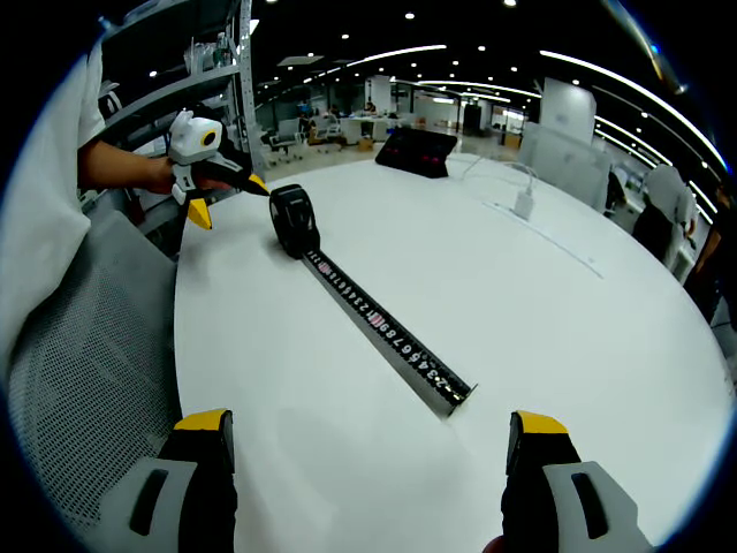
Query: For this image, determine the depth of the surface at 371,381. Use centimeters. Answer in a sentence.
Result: Seen from the camera, the surface at 371,381 lies at a depth of 17.7 cm.
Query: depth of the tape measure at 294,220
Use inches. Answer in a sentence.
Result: In camera coordinates, the tape measure at 294,220 has a depth of 10.7 in.
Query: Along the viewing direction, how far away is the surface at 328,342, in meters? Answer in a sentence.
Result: The surface at 328,342 sits 0.203 m from the camera.
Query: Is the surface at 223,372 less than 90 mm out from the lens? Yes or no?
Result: no
